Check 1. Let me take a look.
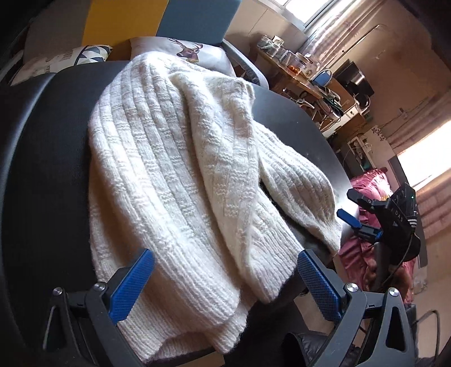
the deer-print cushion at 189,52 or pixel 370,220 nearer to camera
deer-print cushion at 189,52

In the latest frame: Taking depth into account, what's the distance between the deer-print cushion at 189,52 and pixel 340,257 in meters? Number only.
1.308

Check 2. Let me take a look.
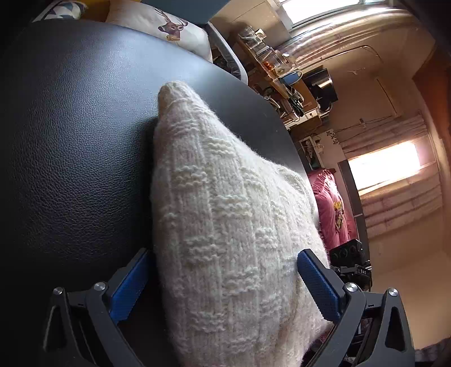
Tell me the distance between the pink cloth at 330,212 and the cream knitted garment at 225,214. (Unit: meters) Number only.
1.015

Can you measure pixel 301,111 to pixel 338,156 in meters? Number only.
1.259

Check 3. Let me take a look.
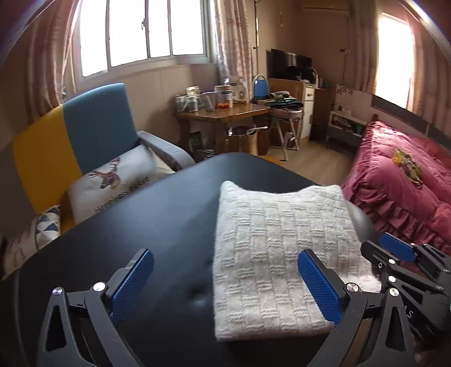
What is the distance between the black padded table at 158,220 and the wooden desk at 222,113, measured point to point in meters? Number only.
0.847

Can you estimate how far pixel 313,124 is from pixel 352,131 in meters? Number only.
0.586

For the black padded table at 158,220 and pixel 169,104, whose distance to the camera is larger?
pixel 169,104

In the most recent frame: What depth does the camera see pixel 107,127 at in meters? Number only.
0.685

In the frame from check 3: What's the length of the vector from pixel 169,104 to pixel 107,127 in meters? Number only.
0.570

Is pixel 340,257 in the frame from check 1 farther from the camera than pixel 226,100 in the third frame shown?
No.

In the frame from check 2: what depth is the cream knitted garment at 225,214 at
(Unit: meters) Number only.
0.092

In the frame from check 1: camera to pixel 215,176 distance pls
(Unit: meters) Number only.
0.180

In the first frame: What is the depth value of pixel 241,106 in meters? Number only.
0.210

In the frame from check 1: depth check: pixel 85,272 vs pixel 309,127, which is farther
pixel 309,127

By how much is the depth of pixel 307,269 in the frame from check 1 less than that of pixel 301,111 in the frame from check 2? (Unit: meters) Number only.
1.472

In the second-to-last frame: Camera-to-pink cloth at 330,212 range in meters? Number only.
0.892

